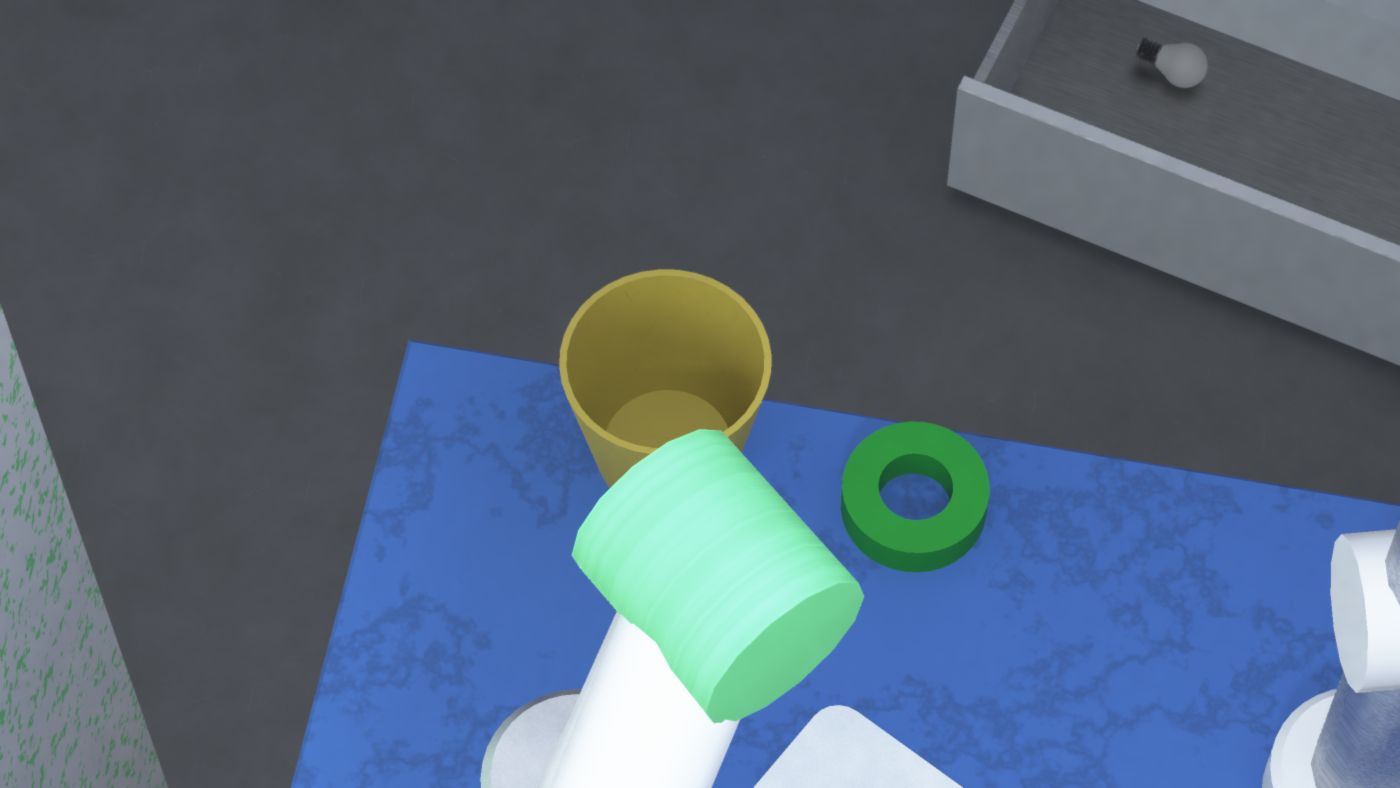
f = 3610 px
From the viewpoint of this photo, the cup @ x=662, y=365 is 1.57 metres away.
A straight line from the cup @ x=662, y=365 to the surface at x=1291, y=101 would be 1.20 metres long.
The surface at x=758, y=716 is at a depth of 1.52 metres.
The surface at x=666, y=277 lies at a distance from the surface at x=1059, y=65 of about 1.21 metres.
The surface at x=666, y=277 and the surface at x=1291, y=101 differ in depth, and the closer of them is the surface at x=666, y=277.
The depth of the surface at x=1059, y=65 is 2.68 metres.
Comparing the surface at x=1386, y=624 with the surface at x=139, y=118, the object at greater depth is the surface at x=139, y=118.
